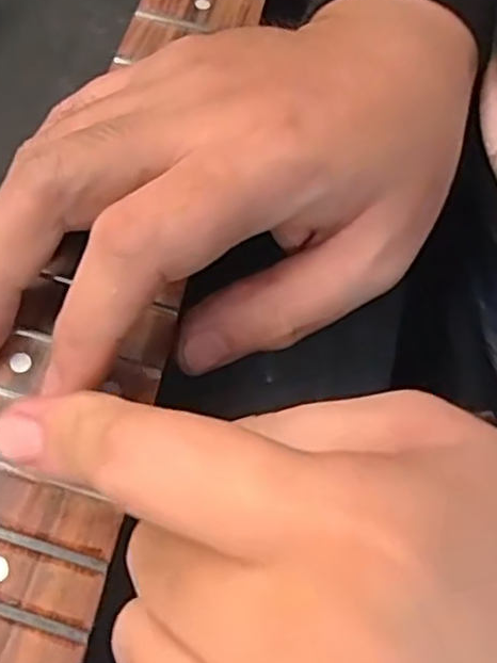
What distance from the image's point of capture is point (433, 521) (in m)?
0.129

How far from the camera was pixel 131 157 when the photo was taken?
0.188 metres

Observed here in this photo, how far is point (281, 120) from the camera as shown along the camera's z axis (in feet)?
0.643

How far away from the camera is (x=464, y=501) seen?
0.136m

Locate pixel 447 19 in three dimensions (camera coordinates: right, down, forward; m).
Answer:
(0.066, -0.107, 0.253)

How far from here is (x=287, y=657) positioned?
129 millimetres

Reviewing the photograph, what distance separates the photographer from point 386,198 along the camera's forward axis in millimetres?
215

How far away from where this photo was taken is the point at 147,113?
199 mm

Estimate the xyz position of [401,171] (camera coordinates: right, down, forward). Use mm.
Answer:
(43, -47, 218)

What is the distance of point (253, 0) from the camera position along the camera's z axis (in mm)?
286

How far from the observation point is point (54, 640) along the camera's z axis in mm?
174
